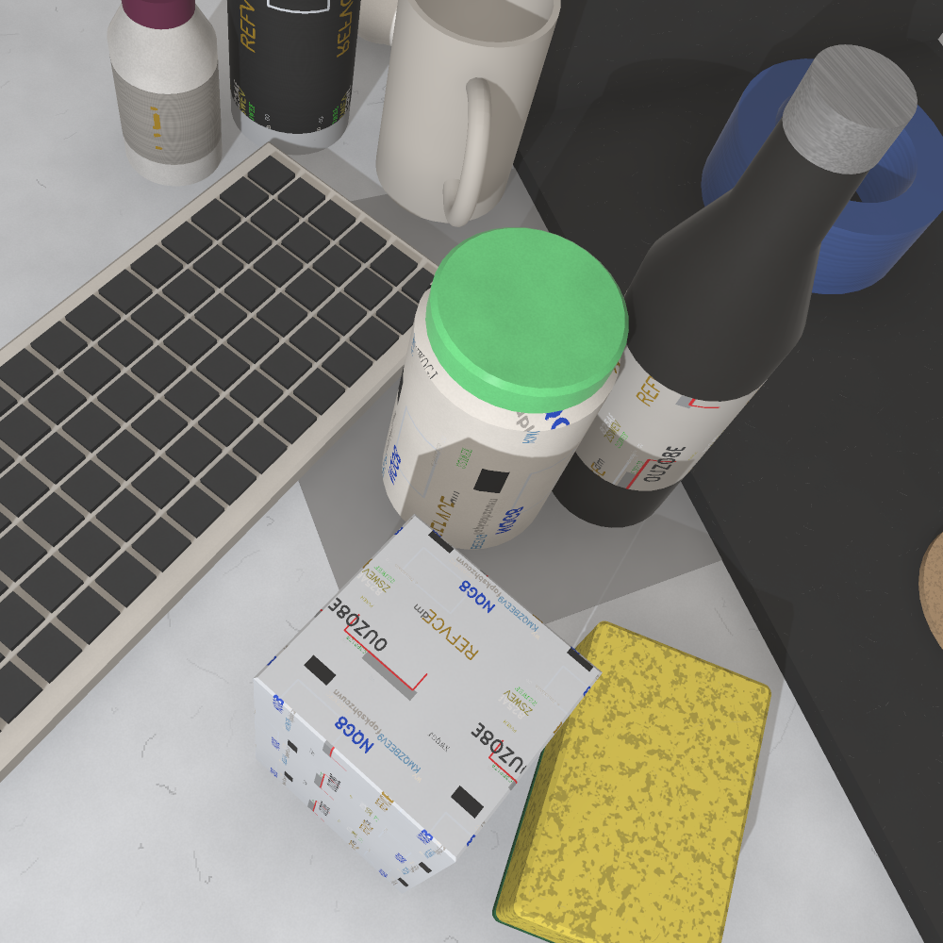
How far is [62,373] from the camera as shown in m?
0.431

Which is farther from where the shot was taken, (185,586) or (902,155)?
(902,155)

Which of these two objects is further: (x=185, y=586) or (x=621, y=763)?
(x=185, y=586)

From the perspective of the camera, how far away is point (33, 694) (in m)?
0.370

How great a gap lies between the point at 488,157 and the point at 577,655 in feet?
0.896

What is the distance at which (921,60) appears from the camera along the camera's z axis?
2.061 feet

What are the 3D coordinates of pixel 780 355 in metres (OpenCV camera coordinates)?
(0.104, -0.039, 0.344)

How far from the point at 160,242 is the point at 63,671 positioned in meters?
0.200

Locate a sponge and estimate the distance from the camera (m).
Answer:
(637, 801), 0.370 m

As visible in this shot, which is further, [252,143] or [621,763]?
[252,143]

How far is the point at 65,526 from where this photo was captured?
39.9 centimetres

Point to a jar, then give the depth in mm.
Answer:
(501, 382), 327 mm

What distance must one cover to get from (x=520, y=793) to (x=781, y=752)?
11.4 centimetres

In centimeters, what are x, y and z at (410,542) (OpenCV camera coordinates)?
(-1.8, 2.2, 31.0)

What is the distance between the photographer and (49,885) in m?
0.360

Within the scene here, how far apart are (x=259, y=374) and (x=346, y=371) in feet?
0.123

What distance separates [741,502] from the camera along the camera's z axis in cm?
46.6

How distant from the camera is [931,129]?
529mm

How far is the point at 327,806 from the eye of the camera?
354 millimetres
